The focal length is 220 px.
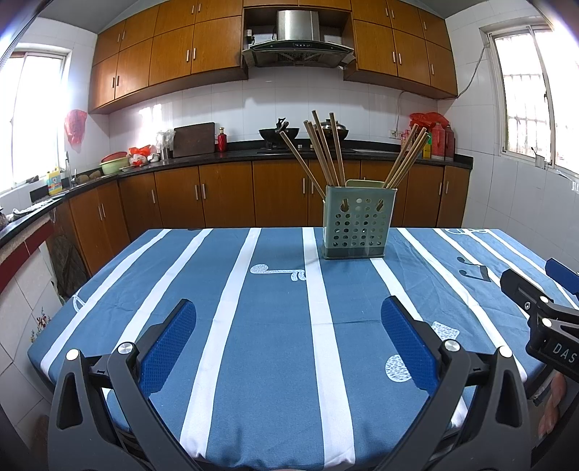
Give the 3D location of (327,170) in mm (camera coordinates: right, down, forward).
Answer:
(63, -106, 350)

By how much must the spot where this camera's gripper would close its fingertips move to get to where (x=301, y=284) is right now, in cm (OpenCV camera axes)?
(2.2, 4.4, 22.6)

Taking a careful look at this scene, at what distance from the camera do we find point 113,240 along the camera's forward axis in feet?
4.41

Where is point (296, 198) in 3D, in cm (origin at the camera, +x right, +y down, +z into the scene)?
(5.4, -26.1, 155.4)

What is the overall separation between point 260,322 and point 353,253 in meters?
0.23

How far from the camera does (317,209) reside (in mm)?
1597

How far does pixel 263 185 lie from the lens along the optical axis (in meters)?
1.50

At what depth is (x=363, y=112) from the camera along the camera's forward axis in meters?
1.83

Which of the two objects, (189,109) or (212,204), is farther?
(189,109)

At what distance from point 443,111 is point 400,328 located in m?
2.65

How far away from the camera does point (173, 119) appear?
174.5 cm

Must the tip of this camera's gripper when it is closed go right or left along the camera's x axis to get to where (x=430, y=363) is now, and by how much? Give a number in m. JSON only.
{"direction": "right", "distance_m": 0.050}

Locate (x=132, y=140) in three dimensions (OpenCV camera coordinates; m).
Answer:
(-1.631, -0.996, 1.765)

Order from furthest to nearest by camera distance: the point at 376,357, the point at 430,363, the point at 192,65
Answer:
the point at 192,65
the point at 376,357
the point at 430,363

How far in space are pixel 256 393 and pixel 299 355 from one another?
68mm

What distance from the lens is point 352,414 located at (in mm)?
154

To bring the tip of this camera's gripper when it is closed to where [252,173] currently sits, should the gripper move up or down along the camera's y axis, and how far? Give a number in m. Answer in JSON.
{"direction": "up", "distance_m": 0.456}

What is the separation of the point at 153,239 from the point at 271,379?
48.3cm

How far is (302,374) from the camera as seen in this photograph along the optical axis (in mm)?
203

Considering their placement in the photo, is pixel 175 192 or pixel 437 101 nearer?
pixel 175 192

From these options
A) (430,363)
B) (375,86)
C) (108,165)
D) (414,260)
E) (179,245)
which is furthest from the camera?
(375,86)

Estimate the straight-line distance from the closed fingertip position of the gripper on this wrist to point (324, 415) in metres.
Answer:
0.14

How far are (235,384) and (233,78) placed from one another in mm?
2118

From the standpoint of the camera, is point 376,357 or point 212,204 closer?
point 376,357

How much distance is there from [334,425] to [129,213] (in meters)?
1.96

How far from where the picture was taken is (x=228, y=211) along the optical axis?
5.127 feet

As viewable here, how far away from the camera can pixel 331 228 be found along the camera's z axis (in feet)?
1.33
